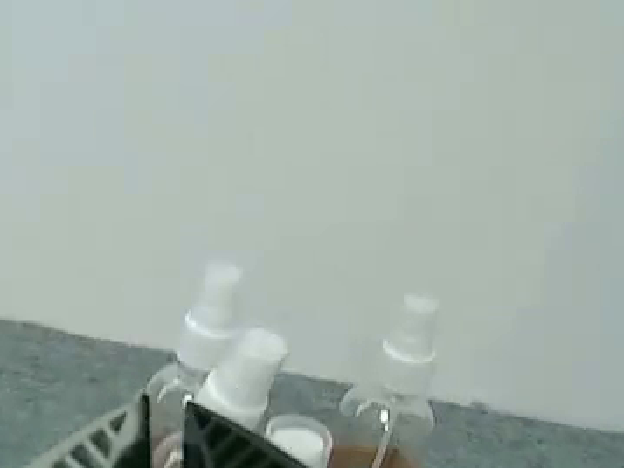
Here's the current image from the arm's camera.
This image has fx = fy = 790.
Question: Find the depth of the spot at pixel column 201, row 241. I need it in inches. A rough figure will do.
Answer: Estimated at 23 in.

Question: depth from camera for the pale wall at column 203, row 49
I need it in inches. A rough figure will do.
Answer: About 20 in.

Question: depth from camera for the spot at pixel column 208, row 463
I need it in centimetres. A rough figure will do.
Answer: Its depth is about 11 cm.

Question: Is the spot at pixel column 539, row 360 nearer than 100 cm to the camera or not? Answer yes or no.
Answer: Yes

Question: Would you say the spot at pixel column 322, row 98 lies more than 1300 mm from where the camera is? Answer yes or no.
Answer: No

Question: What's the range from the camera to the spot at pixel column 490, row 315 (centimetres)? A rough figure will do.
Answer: 62 cm.

